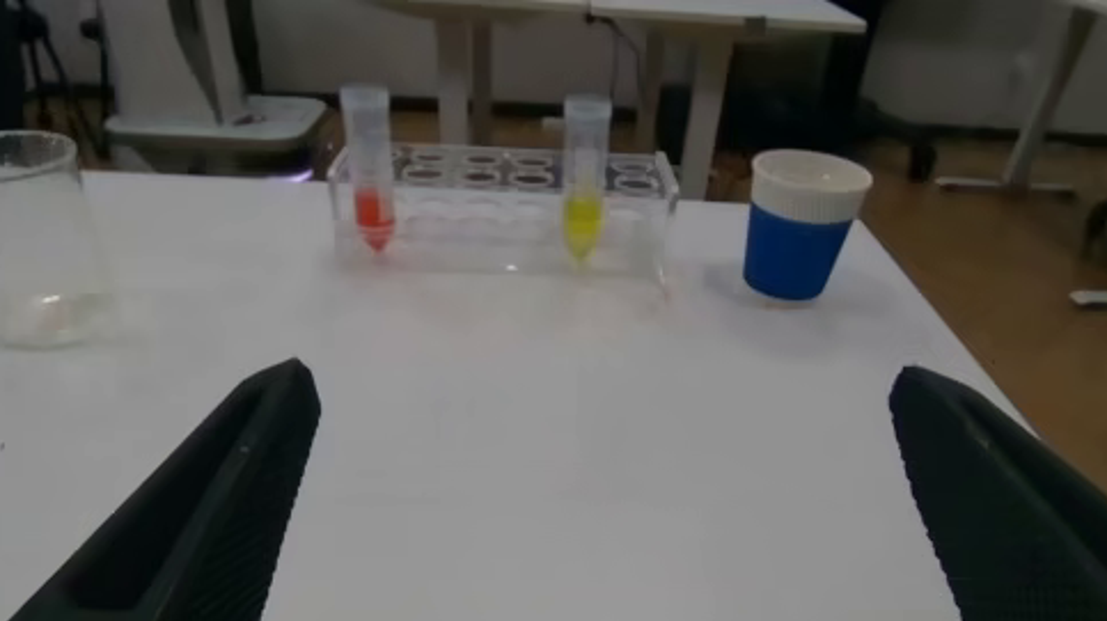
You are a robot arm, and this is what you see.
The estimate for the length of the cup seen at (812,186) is 101 millimetres.
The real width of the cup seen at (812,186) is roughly 64 millimetres.
